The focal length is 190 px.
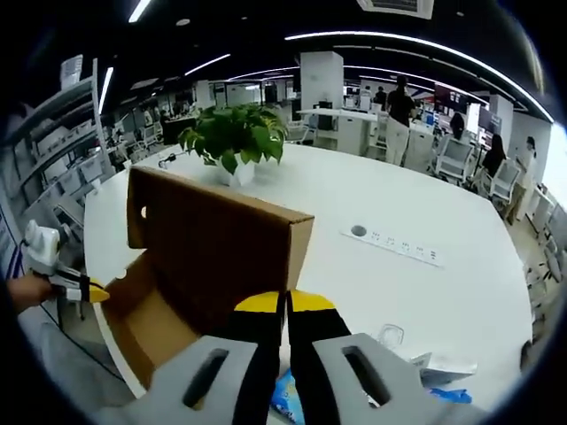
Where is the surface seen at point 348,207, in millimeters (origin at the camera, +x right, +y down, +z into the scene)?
(186, -5, 522)

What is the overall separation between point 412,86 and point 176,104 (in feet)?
24.74

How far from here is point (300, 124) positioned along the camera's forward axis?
9.392 feet

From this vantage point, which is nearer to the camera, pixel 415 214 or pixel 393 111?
pixel 415 214

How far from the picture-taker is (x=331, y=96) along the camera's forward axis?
14.921ft

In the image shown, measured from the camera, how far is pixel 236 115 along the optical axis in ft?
1.58

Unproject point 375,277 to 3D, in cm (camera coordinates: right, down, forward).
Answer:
(18.0, 13.6, 32.3)

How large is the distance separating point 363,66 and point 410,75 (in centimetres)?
156.0

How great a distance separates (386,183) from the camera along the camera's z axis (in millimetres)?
638

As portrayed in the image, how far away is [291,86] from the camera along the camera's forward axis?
4.97 metres

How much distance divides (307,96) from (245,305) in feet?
18.95

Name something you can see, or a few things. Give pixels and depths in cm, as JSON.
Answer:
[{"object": "box", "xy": [168, 310], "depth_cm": 26.5}, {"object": "socket strip", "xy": [394, 245], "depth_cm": 38.4}]

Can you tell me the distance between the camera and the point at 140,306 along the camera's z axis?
0.25 meters

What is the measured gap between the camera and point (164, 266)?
0.24 meters

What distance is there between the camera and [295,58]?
14.273ft

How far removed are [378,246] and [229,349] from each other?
1.356 ft

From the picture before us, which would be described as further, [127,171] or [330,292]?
[127,171]

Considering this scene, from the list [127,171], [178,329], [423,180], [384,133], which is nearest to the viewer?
[178,329]
